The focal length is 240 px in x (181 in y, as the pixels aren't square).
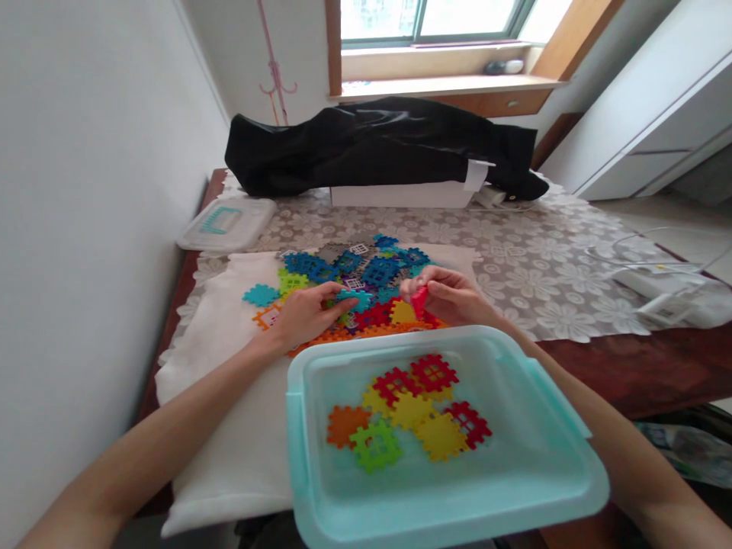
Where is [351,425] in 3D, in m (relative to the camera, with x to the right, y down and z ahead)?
(-0.018, 0.243, 0.300)

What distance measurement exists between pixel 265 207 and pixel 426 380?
593 millimetres

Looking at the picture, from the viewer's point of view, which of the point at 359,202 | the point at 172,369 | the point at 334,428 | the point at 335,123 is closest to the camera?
the point at 334,428

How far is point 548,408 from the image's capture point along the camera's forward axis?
24.3 cm

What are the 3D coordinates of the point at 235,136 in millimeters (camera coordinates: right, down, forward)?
(-304, -428, 521)

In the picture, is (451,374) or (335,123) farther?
(335,123)

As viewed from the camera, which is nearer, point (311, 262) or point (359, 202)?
point (311, 262)

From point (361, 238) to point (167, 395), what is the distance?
464 millimetres

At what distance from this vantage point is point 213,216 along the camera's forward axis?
21.76 inches

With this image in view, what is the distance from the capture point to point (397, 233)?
570 millimetres

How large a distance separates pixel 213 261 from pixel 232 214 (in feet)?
0.637

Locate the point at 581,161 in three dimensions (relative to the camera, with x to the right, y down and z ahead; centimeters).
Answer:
(150.5, -106.0, 187.1)

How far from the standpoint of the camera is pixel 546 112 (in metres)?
1.888

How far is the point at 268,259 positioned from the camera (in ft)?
1.506

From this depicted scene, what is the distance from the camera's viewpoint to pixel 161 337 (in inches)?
14.36

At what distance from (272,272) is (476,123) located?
598mm

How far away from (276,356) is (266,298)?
0.143m

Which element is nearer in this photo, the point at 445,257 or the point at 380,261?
the point at 380,261

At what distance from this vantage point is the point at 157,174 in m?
0.530

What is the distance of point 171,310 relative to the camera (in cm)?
39.9

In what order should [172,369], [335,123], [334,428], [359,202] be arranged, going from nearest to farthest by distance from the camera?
[334,428] < [172,369] < [335,123] < [359,202]

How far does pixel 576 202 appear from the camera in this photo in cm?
71.6

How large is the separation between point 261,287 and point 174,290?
18.7 centimetres
